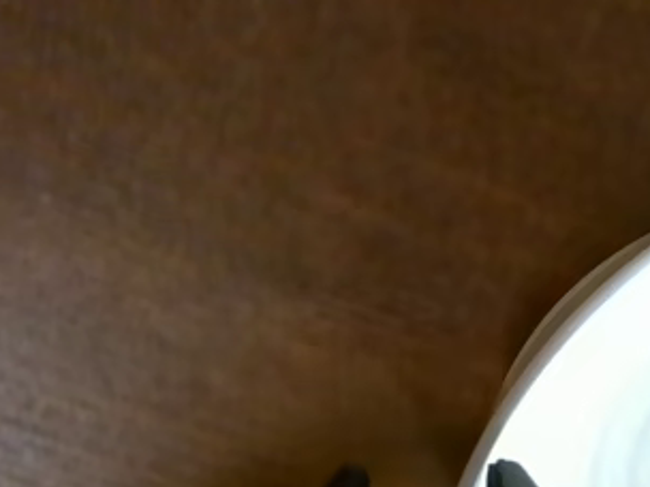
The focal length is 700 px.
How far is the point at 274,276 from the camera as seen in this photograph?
0.409 ft

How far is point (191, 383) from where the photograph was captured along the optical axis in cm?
12.9

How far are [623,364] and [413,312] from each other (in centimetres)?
3.7

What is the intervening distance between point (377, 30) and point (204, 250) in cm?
4.8

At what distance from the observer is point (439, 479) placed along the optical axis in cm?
12.5

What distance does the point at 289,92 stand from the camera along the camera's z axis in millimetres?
120

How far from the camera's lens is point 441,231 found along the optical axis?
0.392ft

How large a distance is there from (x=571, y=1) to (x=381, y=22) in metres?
0.032

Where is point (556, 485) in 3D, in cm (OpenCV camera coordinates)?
(4.0, 4.2, 11.5)

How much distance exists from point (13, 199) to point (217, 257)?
36 mm

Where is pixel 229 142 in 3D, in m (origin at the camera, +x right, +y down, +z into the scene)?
(-0.016, -0.017, 0.123)

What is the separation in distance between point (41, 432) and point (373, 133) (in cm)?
8.1

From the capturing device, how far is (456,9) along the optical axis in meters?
0.115

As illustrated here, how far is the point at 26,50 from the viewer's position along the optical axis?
12.6 centimetres

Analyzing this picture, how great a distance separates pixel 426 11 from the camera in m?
0.115

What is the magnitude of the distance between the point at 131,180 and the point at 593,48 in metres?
0.082

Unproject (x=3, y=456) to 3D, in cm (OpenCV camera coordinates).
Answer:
(-5.8, 3.9, 13.6)

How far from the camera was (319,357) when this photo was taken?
0.125m
